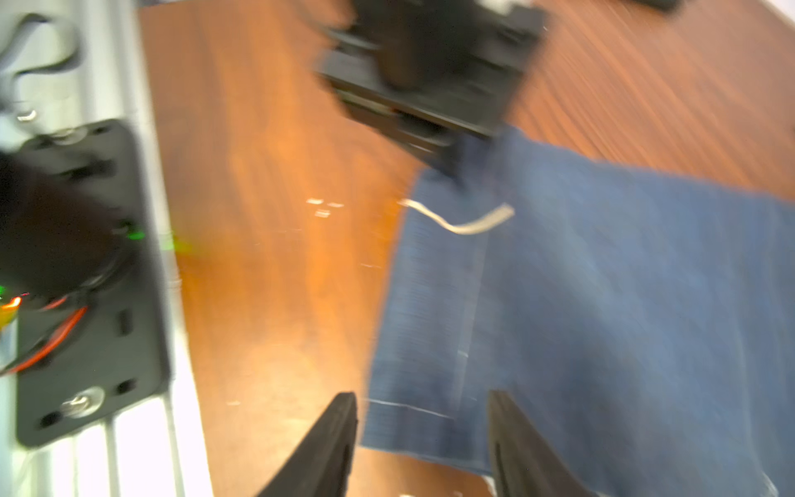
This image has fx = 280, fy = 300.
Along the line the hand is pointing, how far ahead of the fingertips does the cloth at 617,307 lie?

9.2 centimeters

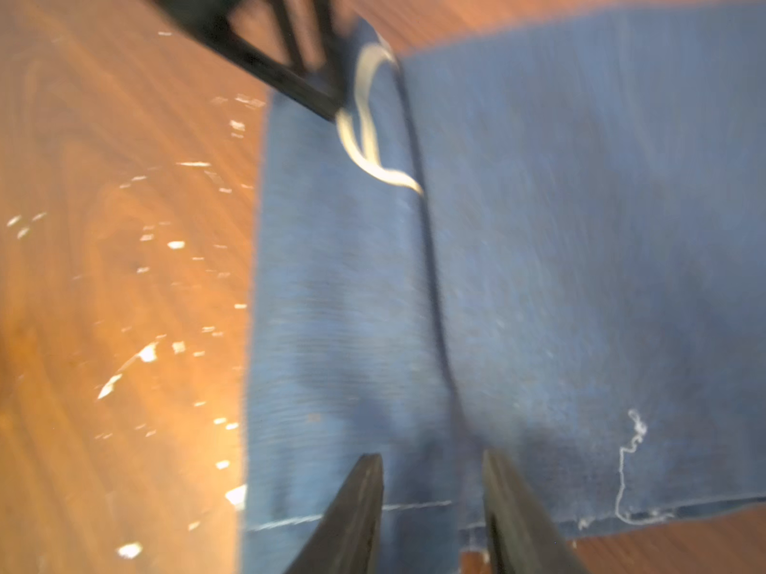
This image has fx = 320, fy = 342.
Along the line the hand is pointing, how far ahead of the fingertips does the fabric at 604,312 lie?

5.3 centimeters

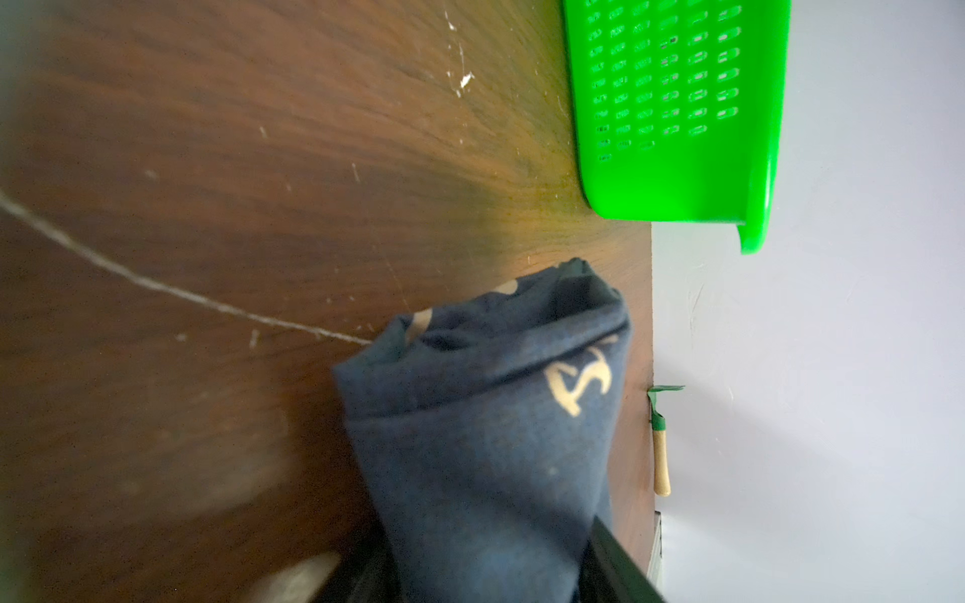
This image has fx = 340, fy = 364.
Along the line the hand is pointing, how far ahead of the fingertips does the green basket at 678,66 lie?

14.8 centimeters

